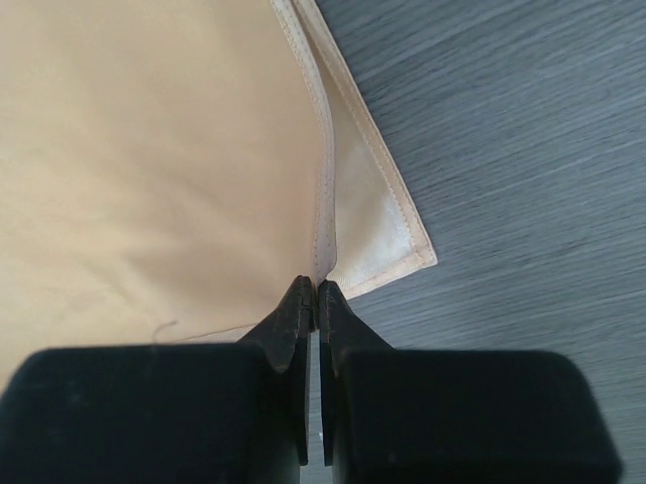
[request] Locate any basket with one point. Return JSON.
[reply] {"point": null}
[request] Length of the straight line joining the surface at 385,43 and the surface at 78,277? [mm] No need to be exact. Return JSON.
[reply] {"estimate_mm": 205}
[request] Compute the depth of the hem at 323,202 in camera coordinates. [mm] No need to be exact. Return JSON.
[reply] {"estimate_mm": 174}
